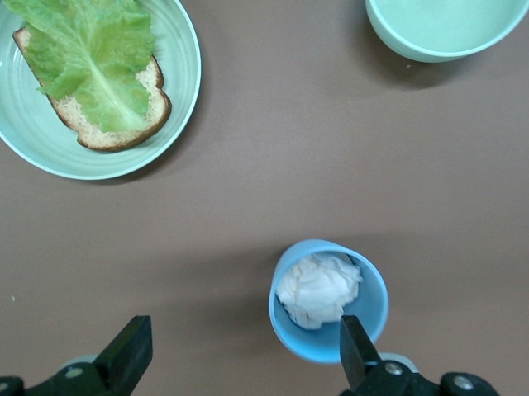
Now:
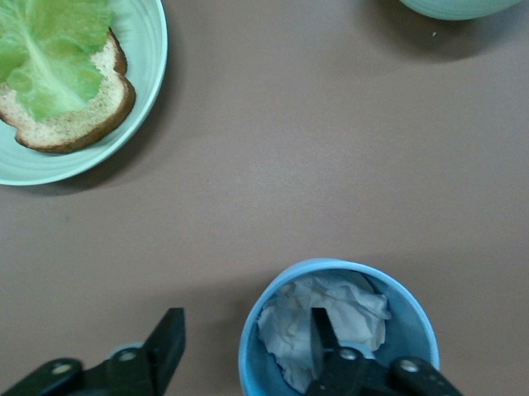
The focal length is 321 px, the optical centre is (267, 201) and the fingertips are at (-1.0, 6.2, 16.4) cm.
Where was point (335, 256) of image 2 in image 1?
[326, 236]
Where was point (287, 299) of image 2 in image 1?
[293, 268]
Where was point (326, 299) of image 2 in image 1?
[319, 268]
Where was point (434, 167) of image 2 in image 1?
[401, 172]
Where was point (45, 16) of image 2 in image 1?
[102, 43]
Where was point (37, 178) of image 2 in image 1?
[97, 173]
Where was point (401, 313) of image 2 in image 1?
[368, 278]
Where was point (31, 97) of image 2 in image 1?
[99, 113]
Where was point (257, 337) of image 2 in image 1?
[275, 293]
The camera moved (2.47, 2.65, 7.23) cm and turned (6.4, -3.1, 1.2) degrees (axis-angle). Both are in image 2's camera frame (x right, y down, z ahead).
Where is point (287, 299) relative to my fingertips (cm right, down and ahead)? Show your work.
In image 1: (293, 268)
Lens distortion: small
Without the rotation = (293, 268) rotated by (-6.4, 3.1, -1.2) degrees = (313, 306)
Parallax in x = 313 - 287 = 26 px
Pixels from centre = 313 - 267 = 46 px
Depth = (focal length × move right - pixels from centre × move ahead) / parallax = (321 × 2.47 - 46 × 7.23) / 26 = (792.87 - 332.58) / 26 = 460.29 / 26 = 17.7 cm
Right of the camera = (x - centre x) × depth / focal length = (287 - 267) × 17.7 / 321 = 1.1 cm
Down from the camera = (y - centre y) × depth / focal length = (299 - 201) × 17.7 / 321 = 5.4 cm
Offset = (right, down, depth) - fingertips = (1.1, 5.4, 17.7) - (-1.0, 6.2, 16.4) = (2.1, -0.8, 1.3) cm
Would closing now pinch that exact spot? maybe
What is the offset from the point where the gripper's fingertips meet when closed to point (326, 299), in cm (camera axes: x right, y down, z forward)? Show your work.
In image 1: (319, 268)
Lens distortion: small
Without the rotation = (319, 268) rotated by (-6.4, 3.1, -1.2) degrees = (341, 306)
Parallax in x = 341 - 326 = 15 px
Pixels from centre = 341 - 267 = 74 px
Depth = (focal length × move right - pixels from centre × move ahead) / parallax = (321 × 2.47 - 74 × 7.23) / 15 = (792.87 - 535.02) / 15 = 257.85 / 15 = 17.2 cm
Right of the camera = (x - centre x) × depth / focal length = (326 - 267) × 17.2 / 321 = 3.2 cm
Down from the camera = (y - centre y) × depth / focal length = (299 - 201) × 17.2 / 321 = 5.3 cm
Offset = (right, down, depth) - fingertips = (3.2, 5.3, 17.2) - (-1.0, 6.2, 16.4) = (4.2, -0.9, 0.8) cm
Would closing now pinch that exact spot? maybe
